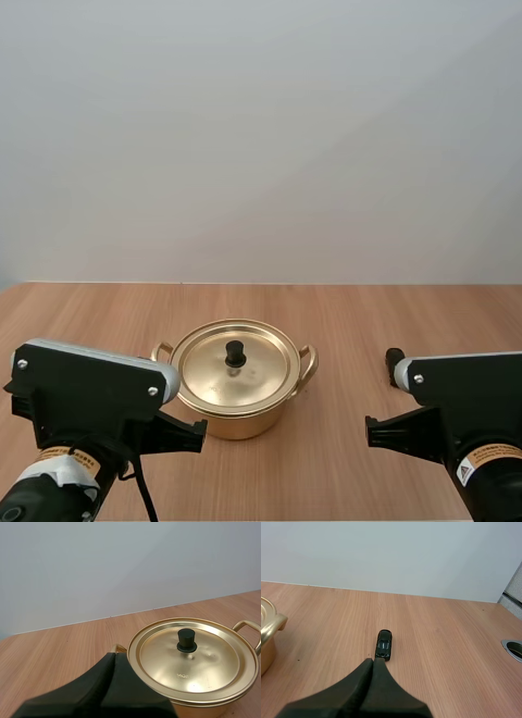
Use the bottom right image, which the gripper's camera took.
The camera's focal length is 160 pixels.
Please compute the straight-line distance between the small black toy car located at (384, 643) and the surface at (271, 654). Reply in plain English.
Just about 6.7 inches.
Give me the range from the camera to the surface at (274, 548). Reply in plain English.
Close to 15.4 inches.
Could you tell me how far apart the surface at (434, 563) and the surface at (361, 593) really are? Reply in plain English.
Straight line: 8.8 inches.
